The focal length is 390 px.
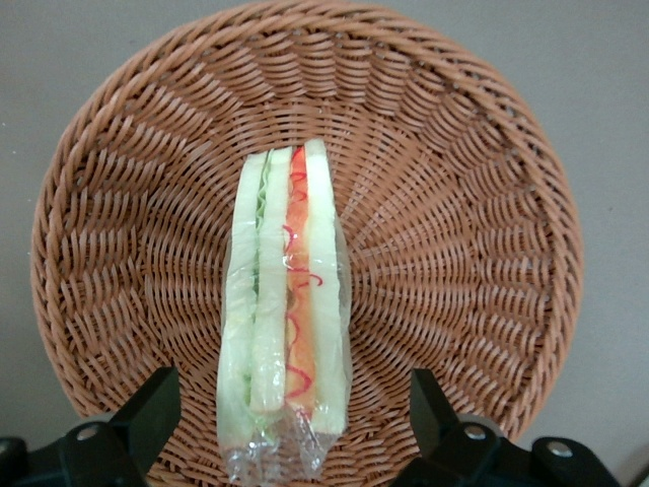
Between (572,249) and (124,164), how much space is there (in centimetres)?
24.4

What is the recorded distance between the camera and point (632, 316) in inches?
10.72

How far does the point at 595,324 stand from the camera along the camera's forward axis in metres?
0.273

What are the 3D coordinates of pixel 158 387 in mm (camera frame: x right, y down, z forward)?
(-56, 46, 131)

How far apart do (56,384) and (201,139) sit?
0.203 metres

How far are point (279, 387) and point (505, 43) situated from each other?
23.8cm

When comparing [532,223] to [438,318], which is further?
[438,318]

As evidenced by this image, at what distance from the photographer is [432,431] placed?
11.6 cm

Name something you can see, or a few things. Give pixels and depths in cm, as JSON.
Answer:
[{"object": "basket weave", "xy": [456, 203], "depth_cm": 24.0}, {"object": "sandwich", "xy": [284, 303], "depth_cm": 16.2}]

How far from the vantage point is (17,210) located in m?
0.255

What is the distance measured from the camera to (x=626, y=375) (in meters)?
0.280

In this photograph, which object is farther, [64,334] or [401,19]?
[64,334]

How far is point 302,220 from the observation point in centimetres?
18.1

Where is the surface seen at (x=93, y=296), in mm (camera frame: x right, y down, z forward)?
(-137, 28, 229)

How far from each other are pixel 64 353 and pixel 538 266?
10.40 inches

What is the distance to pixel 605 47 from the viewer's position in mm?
240

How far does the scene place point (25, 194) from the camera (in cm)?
25.3

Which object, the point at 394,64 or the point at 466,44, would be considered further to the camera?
the point at 466,44
